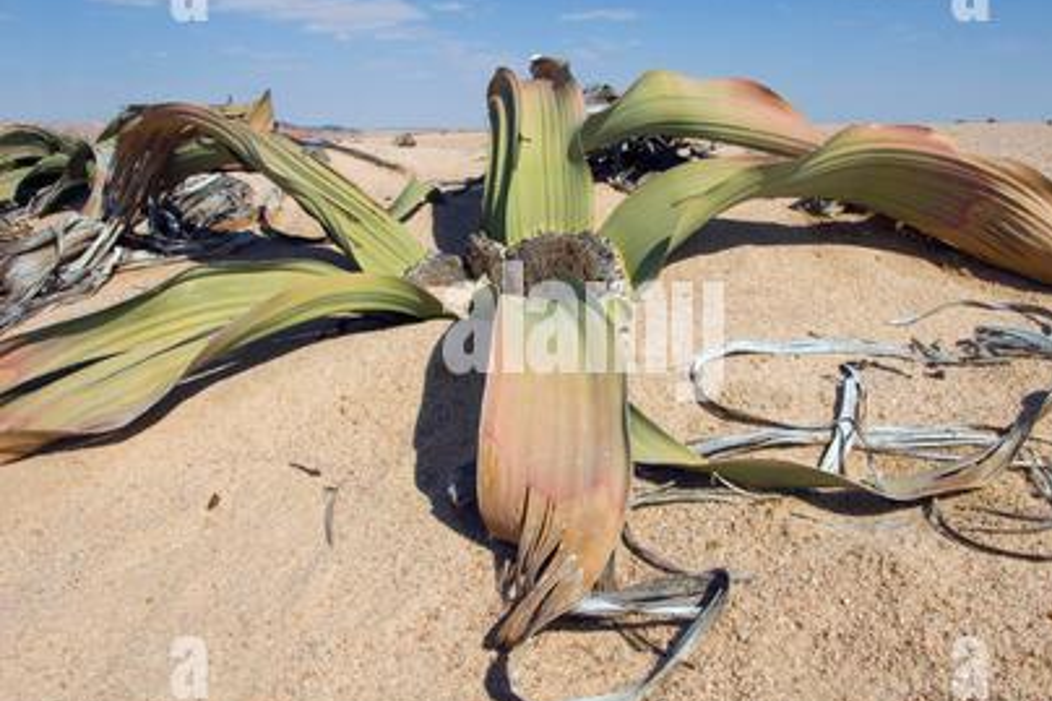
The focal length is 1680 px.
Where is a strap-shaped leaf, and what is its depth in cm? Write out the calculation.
Pixel: (553, 454)
Edges: (545, 626), (558, 303)
Apparent size = √((558 - 545)² + (626 - 303)²) = 323 px
Physical size ≈ 43.5 cm
Distance from the camera = focal length × physical size / apparent size = 1680 × 43.5 / 323 = 226.3 cm
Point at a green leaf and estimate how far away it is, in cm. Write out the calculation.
Pixel: (261, 155)
Edges: (121, 131), (425, 254)
Apparent size = √((425 - 121)² + (254 - 131)²) = 328 px
Physical size ≈ 57.9 cm
Distance from the camera = focal length × physical size / apparent size = 1680 × 57.9 / 328 = 296.6 cm
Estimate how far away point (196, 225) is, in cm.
348.9
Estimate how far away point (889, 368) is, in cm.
266.5
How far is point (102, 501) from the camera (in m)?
2.469
